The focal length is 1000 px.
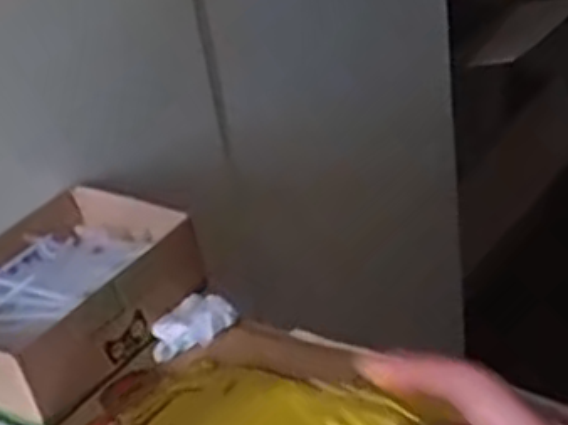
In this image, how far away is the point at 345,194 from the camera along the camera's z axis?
1.461m

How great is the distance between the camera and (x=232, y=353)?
2.462ft

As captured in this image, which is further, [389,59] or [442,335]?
[442,335]

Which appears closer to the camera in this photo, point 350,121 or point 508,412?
point 508,412

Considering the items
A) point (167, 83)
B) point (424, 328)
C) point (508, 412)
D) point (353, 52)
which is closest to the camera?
point (508, 412)

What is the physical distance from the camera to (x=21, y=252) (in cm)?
81.6

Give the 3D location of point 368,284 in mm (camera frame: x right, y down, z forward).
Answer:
(128, 109, 1510)

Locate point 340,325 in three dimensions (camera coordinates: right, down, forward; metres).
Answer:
(0.086, 0.172, 1.528)

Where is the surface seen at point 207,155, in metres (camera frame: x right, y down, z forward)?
(-0.073, -0.055, 0.992)

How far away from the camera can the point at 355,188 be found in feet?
4.786

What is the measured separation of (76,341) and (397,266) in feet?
2.866

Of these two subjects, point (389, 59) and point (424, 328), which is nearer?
point (389, 59)

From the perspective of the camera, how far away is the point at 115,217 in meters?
0.840

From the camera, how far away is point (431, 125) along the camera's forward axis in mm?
1422

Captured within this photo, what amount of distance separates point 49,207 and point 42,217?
10 millimetres

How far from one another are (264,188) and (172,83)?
0.494 metres

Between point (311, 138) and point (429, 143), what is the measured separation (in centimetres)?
17.0

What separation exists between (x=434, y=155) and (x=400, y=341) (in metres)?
0.306

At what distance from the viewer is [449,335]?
1.576 metres

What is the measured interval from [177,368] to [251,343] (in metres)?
0.056

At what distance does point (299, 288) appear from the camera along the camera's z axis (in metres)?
1.468

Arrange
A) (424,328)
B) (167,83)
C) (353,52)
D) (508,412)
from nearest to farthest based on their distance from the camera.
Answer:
(508,412)
(167,83)
(353,52)
(424,328)

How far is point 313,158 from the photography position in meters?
1.436
